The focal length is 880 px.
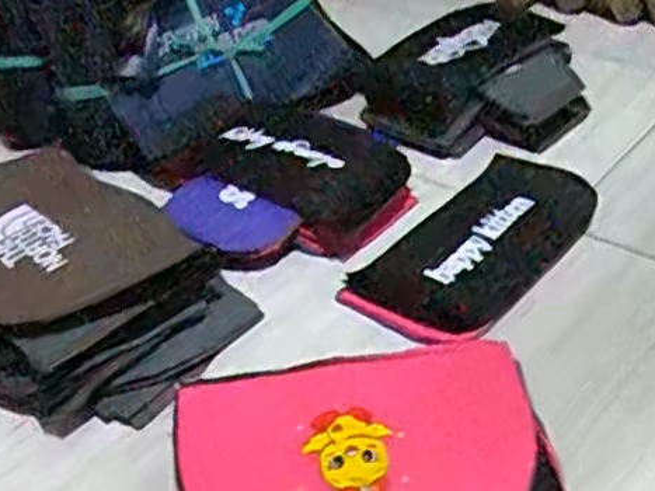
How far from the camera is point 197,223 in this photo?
1001 mm

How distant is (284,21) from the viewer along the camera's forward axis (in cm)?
126.9

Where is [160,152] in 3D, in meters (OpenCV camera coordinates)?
(-0.236, -0.132, 1.239)

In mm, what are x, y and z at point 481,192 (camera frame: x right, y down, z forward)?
(182, -62, 1031)

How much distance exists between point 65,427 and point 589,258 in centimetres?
56.0

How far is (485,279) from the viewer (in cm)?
90.7

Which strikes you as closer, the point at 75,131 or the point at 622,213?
the point at 622,213

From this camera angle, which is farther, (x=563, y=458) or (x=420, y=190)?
(x=420, y=190)

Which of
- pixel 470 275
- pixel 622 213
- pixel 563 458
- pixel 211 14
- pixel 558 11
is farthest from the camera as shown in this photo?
pixel 558 11

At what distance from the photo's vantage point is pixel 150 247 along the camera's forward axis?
1.022 metres

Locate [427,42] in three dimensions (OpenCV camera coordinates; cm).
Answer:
(14.0, -28.5, 123.1)

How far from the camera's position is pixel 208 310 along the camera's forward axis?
34.25 inches

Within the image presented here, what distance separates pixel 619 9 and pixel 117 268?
3.082ft

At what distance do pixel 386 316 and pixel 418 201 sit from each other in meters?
0.157

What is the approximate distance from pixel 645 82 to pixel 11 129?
897 mm

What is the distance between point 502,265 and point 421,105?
35.9cm

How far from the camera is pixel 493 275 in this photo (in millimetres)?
910

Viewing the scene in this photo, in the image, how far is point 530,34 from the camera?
4.080 ft

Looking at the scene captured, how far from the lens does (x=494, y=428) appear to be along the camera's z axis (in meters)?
0.708

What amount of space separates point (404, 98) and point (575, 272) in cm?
40.1

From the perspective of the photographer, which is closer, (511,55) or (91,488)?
(91,488)

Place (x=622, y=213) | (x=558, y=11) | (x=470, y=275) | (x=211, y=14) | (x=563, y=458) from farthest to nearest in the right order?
(x=558, y=11)
(x=211, y=14)
(x=622, y=213)
(x=470, y=275)
(x=563, y=458)

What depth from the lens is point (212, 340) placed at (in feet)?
2.855
